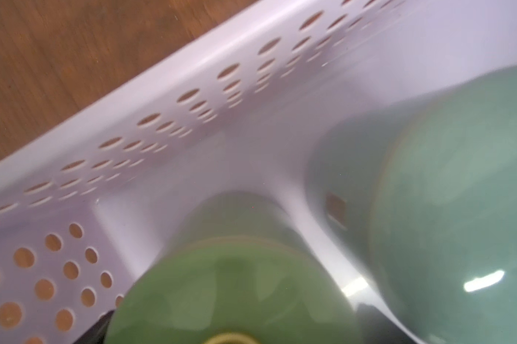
Input: For someone looking through this camera's viewfinder, is the basket at (22,255) on their left or right?
Output: Left.
Input: A hand reaching in from which edge of the photo is more likely to knock the basket at (22,255), right or left?
Output: Left.
Input: Cutting the print down the middle and keeping only the left piece, would you still have most of the teal tea canister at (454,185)?
Output: No.
